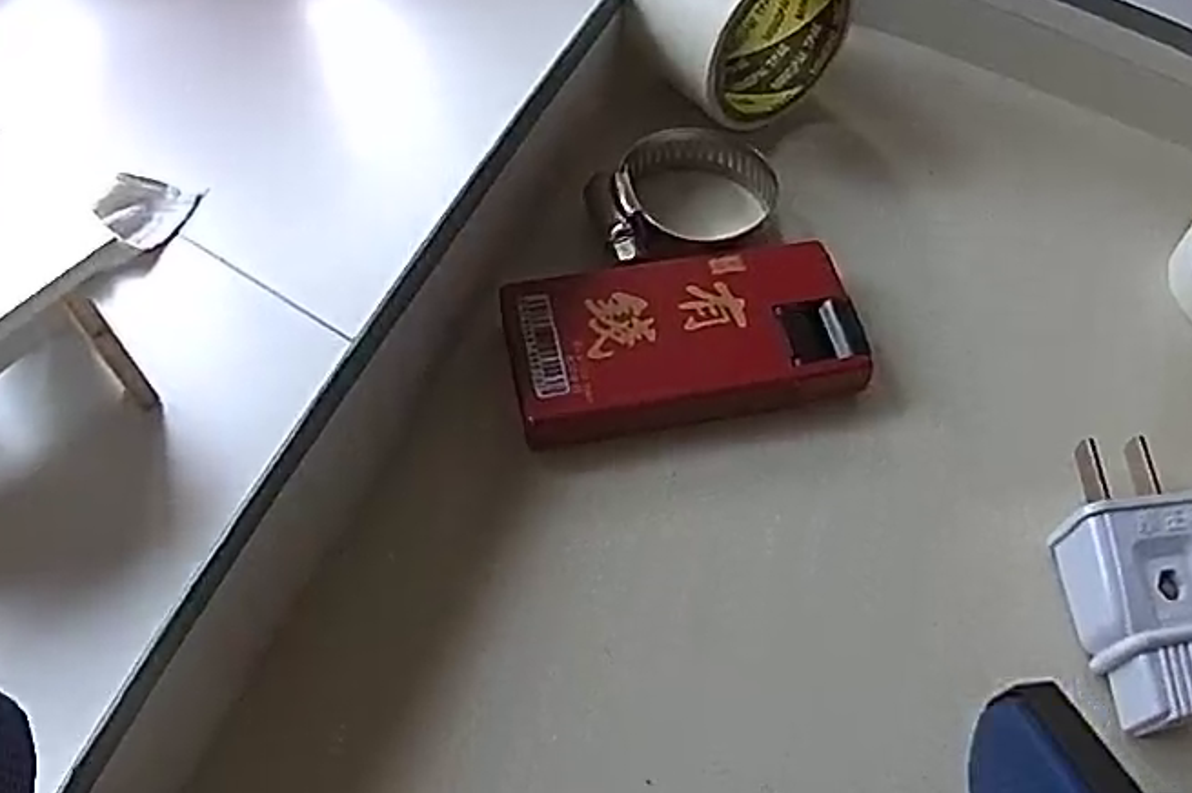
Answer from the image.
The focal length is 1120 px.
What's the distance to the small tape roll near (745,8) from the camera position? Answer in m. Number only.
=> 0.227
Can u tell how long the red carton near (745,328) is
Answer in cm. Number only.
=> 6.8
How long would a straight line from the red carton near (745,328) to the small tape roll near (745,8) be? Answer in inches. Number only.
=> 2.8
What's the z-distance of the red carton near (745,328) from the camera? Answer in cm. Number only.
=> 21.1
